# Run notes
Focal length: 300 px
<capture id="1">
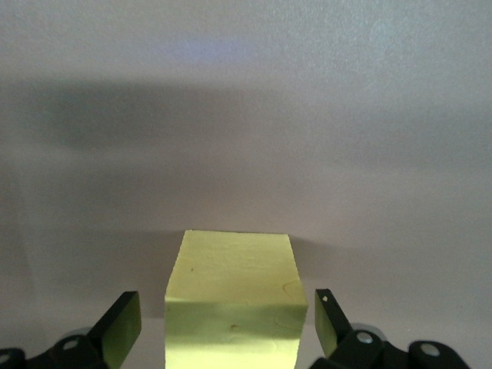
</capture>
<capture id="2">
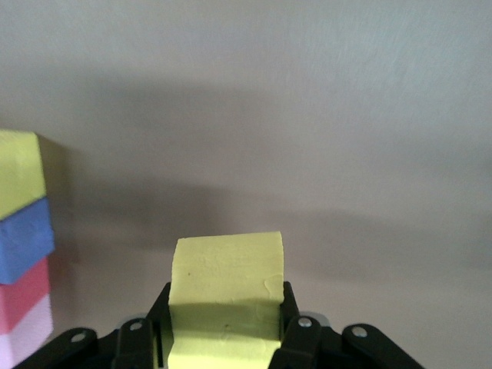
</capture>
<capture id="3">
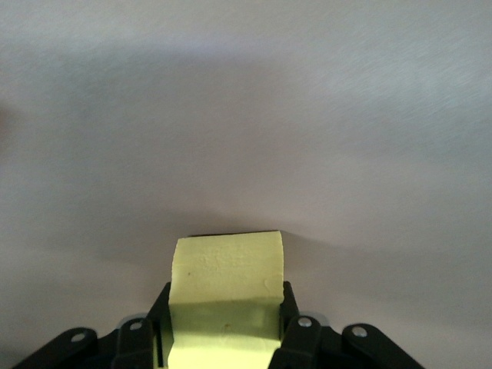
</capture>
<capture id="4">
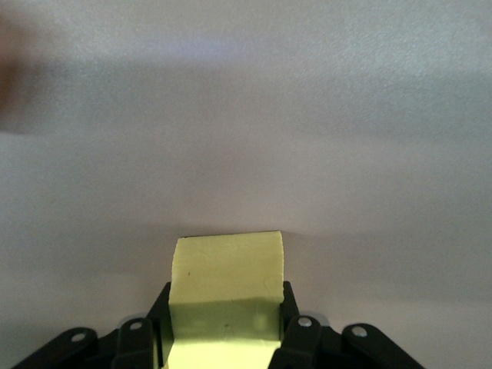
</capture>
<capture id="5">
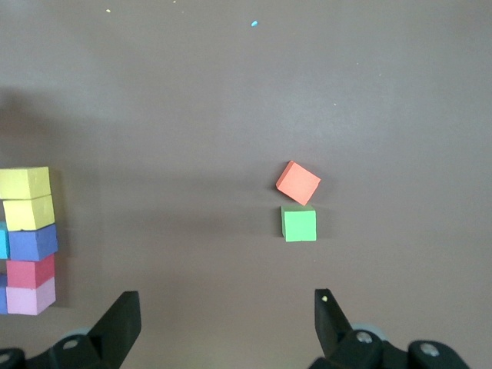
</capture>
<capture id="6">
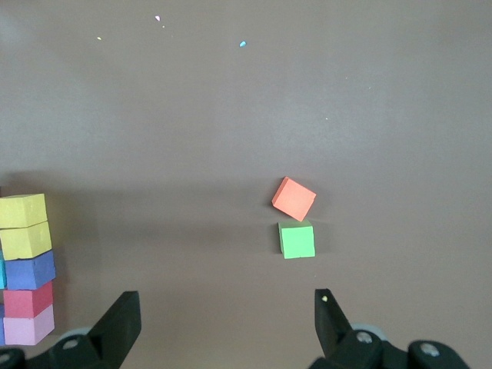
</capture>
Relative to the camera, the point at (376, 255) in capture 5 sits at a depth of 626 millimetres.
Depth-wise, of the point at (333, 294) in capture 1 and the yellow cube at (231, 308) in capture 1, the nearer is the yellow cube at (231, 308) in capture 1.
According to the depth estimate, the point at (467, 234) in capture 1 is 181 millimetres from the camera.
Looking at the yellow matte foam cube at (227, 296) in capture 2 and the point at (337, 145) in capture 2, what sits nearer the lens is the yellow matte foam cube at (227, 296) in capture 2.
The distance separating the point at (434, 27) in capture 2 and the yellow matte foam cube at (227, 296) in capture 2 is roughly 242 millimetres.
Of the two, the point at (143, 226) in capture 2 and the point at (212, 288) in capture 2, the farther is the point at (143, 226) in capture 2.
